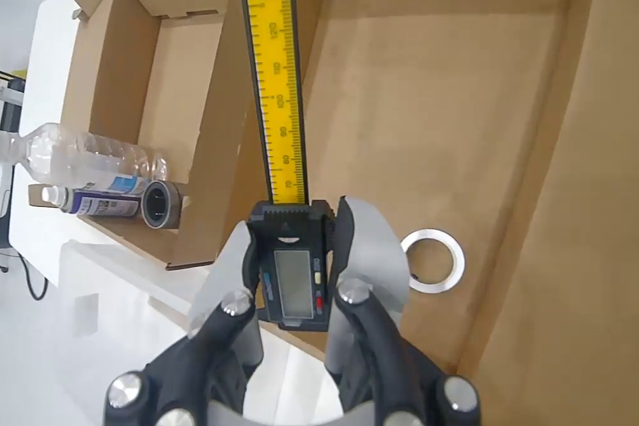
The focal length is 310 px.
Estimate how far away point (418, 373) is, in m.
0.07
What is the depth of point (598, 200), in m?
0.15
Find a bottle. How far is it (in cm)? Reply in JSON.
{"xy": [58, 155], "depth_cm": 29.4}
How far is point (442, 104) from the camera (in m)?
0.24
